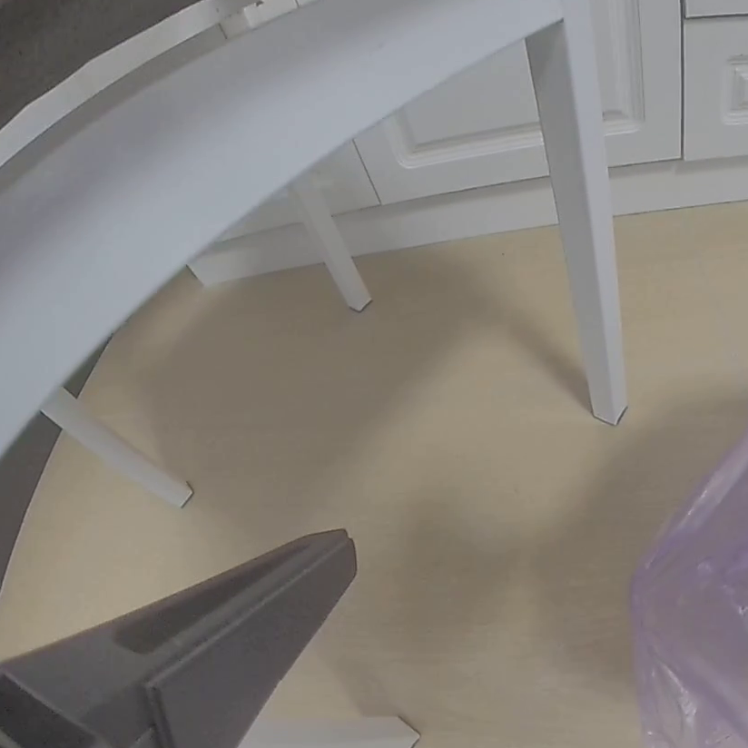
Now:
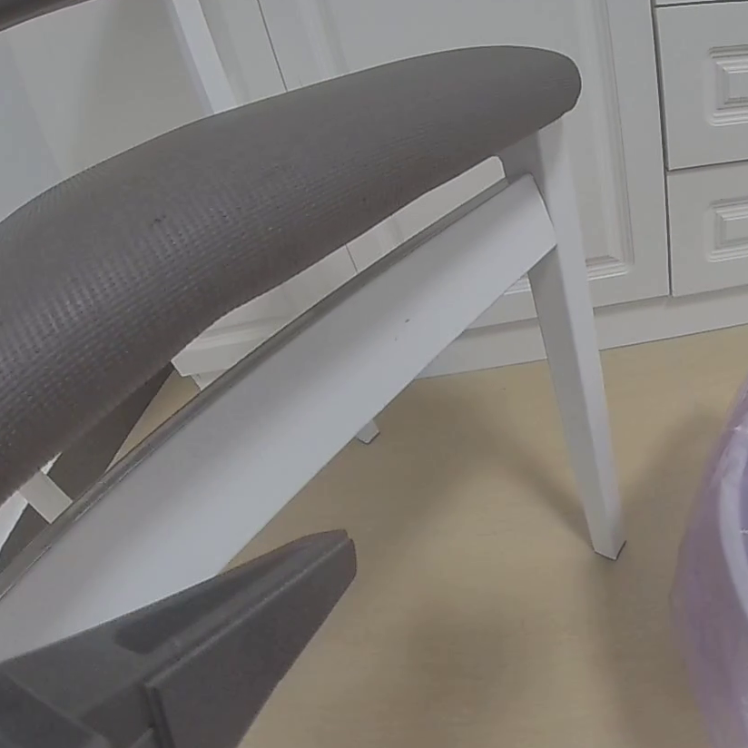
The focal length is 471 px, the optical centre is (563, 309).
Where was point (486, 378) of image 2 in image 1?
[484, 244]
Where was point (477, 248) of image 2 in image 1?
out of view
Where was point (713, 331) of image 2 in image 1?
[724, 204]
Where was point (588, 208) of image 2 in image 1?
[597, 56]
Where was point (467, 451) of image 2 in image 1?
[463, 316]
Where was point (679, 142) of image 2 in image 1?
out of view
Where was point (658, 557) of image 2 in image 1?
[661, 424]
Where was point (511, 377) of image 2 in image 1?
[511, 243]
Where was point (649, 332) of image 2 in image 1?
[657, 200]
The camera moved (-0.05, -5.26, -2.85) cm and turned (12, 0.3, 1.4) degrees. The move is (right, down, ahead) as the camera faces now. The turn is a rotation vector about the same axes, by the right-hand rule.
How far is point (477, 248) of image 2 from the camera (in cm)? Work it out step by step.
Match in image 1: out of view, so can't triangulate
Depth ≈ 19.1 cm
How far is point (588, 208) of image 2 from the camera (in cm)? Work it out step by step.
Match in image 1: (597, 56)
Lens distortion: too large to triangulate
Depth ≈ 55.8 cm
